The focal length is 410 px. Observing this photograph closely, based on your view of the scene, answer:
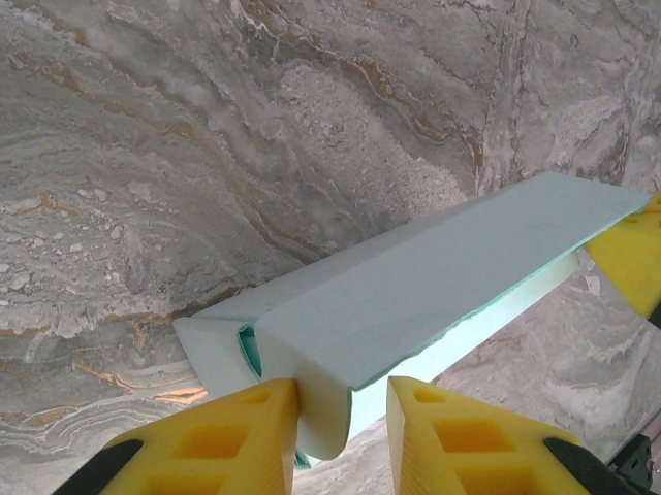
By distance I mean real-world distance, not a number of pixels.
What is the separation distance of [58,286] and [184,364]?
0.209ft

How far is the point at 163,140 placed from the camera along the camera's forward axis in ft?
0.597

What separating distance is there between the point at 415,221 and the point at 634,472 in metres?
0.458

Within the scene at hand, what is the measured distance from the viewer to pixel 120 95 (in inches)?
6.75

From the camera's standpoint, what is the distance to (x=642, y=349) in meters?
0.480

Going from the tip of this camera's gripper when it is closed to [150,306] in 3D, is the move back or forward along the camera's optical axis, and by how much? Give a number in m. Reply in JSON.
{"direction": "forward", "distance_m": 0.089}

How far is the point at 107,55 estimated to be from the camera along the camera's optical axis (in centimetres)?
16.8

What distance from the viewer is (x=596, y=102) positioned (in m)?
0.394

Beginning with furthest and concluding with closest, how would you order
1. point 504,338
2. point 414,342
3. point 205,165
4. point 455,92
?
point 504,338 > point 455,92 > point 205,165 > point 414,342

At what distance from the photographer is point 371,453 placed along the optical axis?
0.257 metres

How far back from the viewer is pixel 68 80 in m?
0.161

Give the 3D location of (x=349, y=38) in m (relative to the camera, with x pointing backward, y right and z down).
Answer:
(-0.234, 0.008, -0.122)

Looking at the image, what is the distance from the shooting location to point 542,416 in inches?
14.40

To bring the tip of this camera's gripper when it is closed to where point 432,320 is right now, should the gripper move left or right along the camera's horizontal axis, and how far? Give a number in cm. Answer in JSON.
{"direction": "right", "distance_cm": 2.2}

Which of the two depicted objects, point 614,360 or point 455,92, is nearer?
point 455,92

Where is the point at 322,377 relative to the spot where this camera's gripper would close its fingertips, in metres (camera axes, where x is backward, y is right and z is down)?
(0.007, -0.004, -0.007)

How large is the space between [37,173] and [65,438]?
10.9 centimetres

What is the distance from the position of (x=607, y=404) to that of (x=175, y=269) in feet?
1.560

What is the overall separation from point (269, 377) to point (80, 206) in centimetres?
11.8

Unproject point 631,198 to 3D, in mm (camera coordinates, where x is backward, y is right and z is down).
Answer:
(-157, 116, -19)

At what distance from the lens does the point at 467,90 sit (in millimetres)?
291

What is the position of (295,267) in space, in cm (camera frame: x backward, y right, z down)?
(-22.2, -2.2, 1.1)

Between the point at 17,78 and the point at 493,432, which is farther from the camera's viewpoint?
the point at 17,78

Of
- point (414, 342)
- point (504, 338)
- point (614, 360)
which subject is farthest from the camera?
point (614, 360)

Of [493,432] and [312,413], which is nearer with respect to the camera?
[493,432]

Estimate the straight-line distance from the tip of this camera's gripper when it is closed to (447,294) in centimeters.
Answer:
3.8

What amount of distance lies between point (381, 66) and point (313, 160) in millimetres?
78
